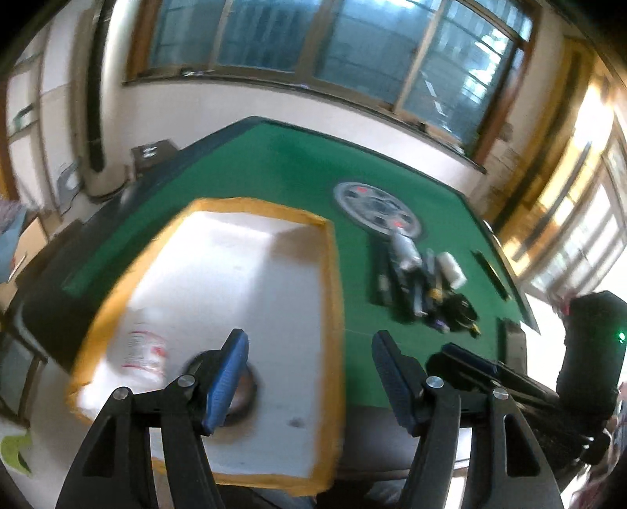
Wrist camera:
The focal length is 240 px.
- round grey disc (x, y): (376, 208)
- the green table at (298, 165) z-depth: 51.7 cm
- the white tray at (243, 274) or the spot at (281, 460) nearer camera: The spot at (281, 460)
